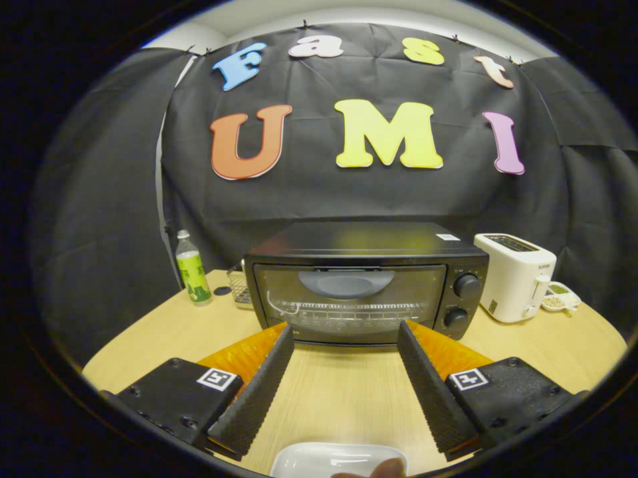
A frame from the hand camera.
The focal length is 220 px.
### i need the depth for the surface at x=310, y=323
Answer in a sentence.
Along the camera's viewing axis, the surface at x=310, y=323 is 295 mm out.

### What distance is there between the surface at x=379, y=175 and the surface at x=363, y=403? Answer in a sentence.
The direct distance between the surface at x=379, y=175 and the surface at x=363, y=403 works out to 630 mm.

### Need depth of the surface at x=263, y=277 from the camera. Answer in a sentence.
The surface at x=263, y=277 sits 280 mm from the camera.

